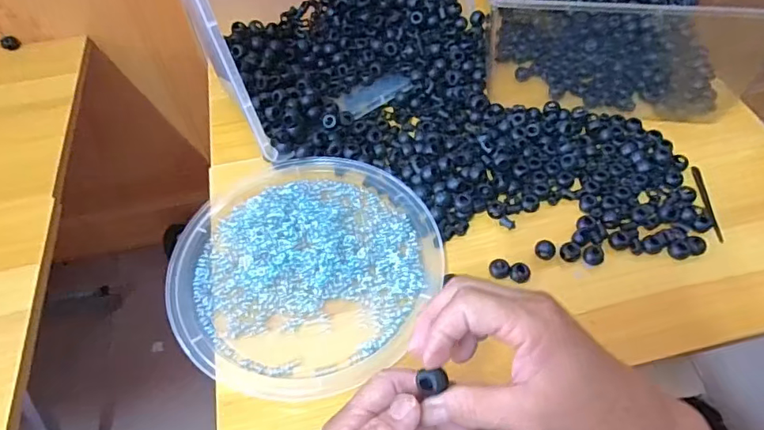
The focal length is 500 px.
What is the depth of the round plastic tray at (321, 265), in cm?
45.1
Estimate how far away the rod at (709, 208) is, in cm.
48.5
